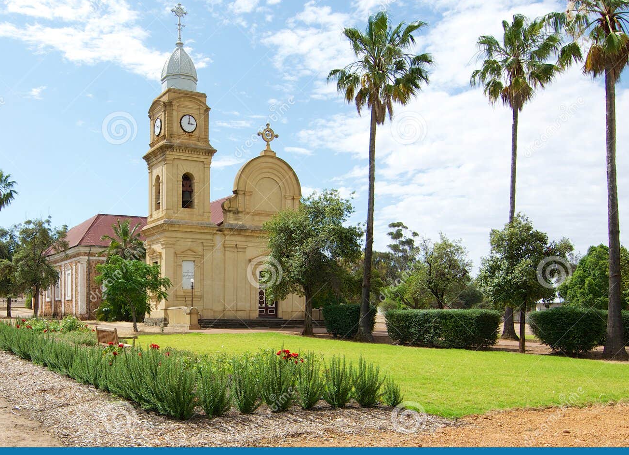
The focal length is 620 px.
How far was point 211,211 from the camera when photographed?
46.6m

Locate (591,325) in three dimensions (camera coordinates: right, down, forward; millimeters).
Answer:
(9179, 3267, 20503)

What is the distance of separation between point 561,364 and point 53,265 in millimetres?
44042

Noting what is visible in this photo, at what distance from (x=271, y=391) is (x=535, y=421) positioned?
13.7 ft

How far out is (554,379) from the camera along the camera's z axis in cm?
1432

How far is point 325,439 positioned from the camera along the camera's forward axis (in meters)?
8.54

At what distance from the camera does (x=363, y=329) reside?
28064 millimetres

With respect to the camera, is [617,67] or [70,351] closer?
[70,351]

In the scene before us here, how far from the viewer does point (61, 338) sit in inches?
751

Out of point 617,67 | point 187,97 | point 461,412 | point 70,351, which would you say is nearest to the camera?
point 461,412

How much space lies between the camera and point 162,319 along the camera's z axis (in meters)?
34.6

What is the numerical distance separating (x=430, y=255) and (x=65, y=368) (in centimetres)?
2128

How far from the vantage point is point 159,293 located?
32534 millimetres

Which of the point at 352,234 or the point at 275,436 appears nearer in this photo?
the point at 275,436

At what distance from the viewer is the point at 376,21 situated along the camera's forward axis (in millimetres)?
26840

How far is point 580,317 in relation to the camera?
20.6m

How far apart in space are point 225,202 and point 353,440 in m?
33.4

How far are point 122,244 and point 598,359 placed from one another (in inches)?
1227

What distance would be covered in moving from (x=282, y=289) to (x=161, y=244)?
34.3 feet

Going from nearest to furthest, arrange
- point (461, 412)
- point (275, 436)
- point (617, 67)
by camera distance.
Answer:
point (275, 436) < point (461, 412) < point (617, 67)

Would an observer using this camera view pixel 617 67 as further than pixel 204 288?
No

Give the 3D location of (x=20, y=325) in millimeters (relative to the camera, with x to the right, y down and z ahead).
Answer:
(-10651, 3550, 23205)

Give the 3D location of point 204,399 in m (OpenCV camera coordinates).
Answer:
(-1.63, 2.55, 9.41)
